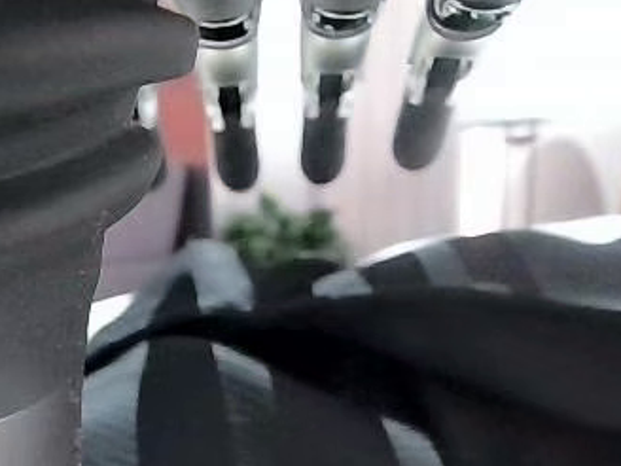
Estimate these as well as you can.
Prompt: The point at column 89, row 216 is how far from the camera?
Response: 6.2cm

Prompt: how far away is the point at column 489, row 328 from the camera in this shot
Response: 13.3cm

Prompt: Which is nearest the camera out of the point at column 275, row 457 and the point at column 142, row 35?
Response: The point at column 142, row 35

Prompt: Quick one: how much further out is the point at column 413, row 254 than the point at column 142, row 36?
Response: 9.1cm

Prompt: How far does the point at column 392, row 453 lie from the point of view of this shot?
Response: 12.3cm

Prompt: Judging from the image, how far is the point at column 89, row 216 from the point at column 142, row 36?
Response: 1.9cm

